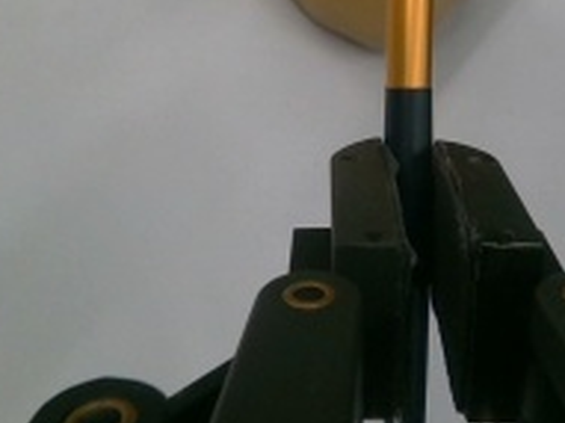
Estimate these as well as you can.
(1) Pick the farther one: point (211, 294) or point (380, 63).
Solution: point (380, 63)
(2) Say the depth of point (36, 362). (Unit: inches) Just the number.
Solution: 6.9
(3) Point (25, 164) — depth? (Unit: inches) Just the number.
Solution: 7.6
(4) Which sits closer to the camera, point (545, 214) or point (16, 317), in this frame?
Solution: point (16, 317)
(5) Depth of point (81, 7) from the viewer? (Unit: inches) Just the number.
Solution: 8.4
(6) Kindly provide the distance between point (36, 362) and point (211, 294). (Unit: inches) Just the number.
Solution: 1.9
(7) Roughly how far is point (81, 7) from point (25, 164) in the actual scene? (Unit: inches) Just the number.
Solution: 2.3
